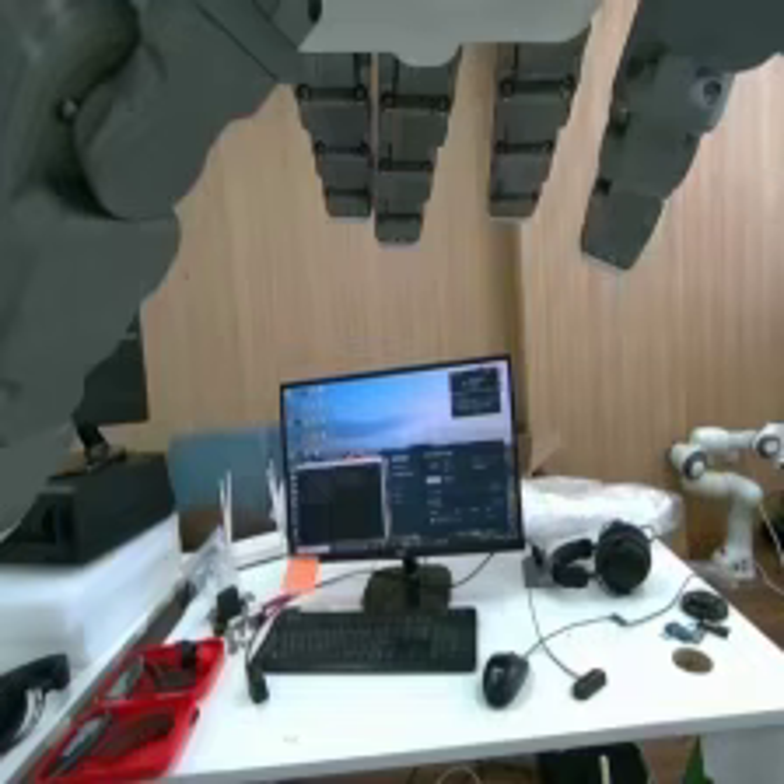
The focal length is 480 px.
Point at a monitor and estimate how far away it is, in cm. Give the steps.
Pixel: (411, 463)
Edges: (287, 469), (514, 454)
Span in the image = √((514 − 287)² + (469 − 454)²) = 227 px
True span ≈ 52.1 cm
Distance = focal length × true span ÷ span in the image = 480 × 52.1 ÷ 227 = 110.2 cm
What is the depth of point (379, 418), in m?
1.095
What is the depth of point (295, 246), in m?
2.653
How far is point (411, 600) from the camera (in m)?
1.057
